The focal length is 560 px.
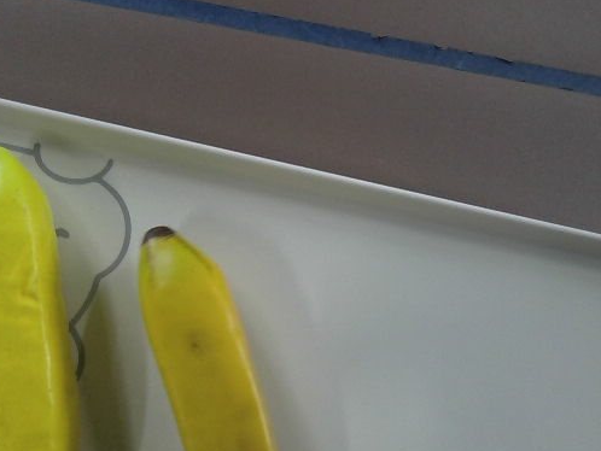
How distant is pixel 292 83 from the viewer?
0.243m

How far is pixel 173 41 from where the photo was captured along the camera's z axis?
23.7cm

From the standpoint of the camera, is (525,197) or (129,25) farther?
(525,197)

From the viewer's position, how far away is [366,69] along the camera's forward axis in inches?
9.86

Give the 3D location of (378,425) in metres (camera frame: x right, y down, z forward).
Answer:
(0.031, 0.079, 0.227)

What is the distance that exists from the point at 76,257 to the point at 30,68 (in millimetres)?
81

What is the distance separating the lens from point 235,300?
0.737 feet

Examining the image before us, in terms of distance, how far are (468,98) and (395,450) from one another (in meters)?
0.155

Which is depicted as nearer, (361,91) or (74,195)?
(74,195)

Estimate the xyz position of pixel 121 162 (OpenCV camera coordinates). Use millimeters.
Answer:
(-73, -26, 224)

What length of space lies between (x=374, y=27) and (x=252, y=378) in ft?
0.535

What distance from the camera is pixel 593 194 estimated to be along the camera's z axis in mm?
261

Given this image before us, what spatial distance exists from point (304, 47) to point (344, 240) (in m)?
0.087

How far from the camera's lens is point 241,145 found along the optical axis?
23.5 cm

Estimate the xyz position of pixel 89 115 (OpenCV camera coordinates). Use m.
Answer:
(-0.087, -0.045, 0.226)

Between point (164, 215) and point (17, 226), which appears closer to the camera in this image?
point (17, 226)

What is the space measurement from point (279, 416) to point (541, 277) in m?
0.126

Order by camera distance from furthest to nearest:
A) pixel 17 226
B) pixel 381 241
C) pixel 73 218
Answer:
pixel 381 241, pixel 73 218, pixel 17 226

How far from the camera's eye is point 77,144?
221 mm

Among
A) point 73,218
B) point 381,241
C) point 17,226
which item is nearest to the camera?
point 17,226

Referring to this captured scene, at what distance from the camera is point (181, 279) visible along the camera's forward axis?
0.620ft

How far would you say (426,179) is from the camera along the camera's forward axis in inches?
9.75

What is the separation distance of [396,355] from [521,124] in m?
0.120
